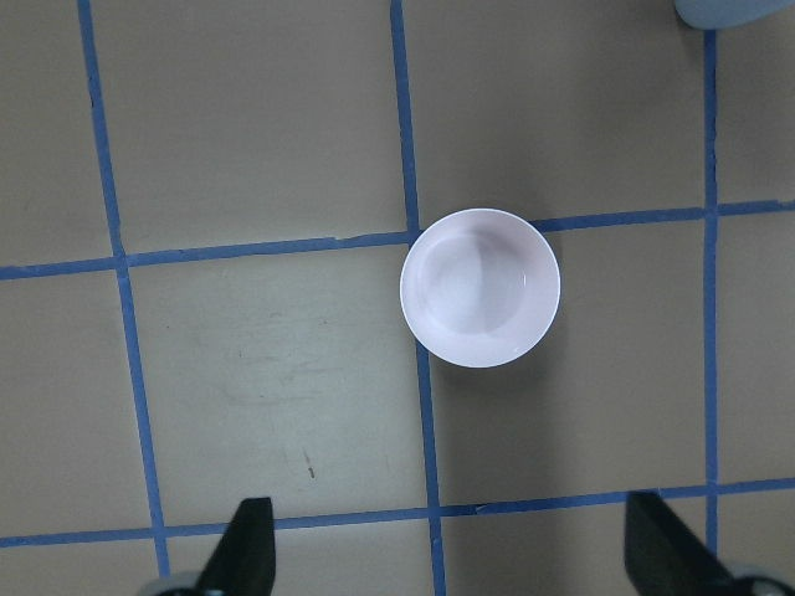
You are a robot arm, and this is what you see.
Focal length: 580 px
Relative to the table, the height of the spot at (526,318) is 2.0 cm.
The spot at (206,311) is 0.0 cm above the table.
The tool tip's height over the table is 32.0 cm.
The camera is 47.1 cm above the table.
